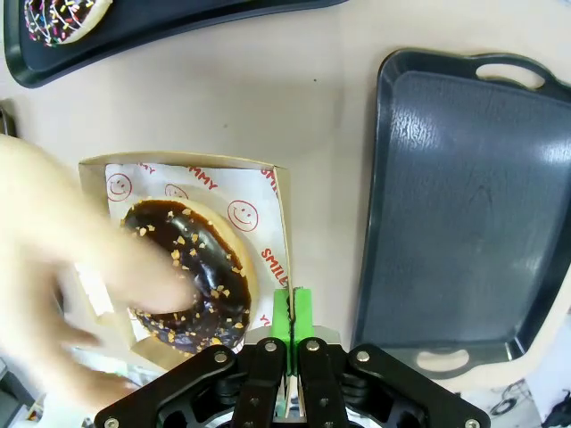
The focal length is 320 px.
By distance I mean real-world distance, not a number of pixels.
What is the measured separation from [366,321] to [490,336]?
203 mm

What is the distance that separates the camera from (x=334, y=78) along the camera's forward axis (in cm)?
28.5

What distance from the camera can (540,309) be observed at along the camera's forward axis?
13.57 inches

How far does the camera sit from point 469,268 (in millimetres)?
346

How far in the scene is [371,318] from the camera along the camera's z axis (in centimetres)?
38.9

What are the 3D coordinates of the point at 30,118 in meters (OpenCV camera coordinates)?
(-0.358, -0.146, 0.337)

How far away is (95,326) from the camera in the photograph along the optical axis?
1.612 feet

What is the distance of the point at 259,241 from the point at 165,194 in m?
0.05

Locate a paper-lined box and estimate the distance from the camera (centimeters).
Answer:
(192, 174), 15.3 centimeters

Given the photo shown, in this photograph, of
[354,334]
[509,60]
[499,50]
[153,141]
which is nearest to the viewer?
[509,60]

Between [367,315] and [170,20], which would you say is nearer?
[170,20]

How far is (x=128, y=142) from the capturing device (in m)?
0.34

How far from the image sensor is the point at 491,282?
1.149 feet

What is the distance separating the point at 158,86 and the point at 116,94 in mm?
58

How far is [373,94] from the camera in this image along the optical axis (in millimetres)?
287

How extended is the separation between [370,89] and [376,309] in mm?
257

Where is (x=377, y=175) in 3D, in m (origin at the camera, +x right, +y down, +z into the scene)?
(0.092, -0.047, 0.313)

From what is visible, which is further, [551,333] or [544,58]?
[551,333]

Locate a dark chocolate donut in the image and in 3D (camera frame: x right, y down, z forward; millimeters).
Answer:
[192, 268], at (-46, 23, 152)
